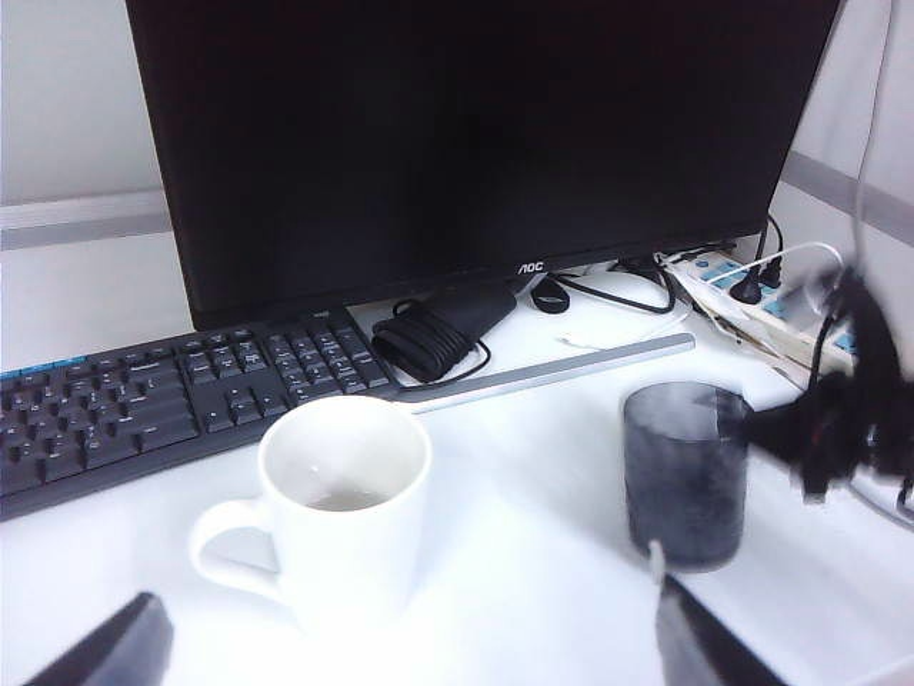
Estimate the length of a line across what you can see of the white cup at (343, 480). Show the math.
Real span ~ 12.5 cm
Endpoints: (280, 603), (384, 402)
Span in pixels = sqrt((384 - 280)**2 + (603 - 402)**2) = 226 px
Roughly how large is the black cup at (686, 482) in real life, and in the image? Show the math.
Real span ~ 11.8 cm
Endpoints: (686, 382), (686, 569)
Span in pixels = 569 - 382 = 187 px
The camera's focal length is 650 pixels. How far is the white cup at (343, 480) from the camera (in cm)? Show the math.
Distance from the camera = focal length * real span / span in pixels = 650 * 12.5 / 226 = 36.0 cm
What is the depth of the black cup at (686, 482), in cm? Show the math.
Distance from the camera = focal length * real span / span in pixels = 650 * 11.8 / 187 = 41.0 cm
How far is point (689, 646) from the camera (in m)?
0.087
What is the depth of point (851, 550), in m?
0.454
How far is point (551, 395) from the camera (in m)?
0.562
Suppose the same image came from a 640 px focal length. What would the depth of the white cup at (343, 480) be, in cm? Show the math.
Distance from the camera = focal length * real span / span in pixels = 640 * 12.5 / 226 = 35.4 cm
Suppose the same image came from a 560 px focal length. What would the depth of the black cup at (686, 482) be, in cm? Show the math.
Distance from the camera = focal length * real span / span in pixels = 560 * 11.8 / 187 = 35.3 cm
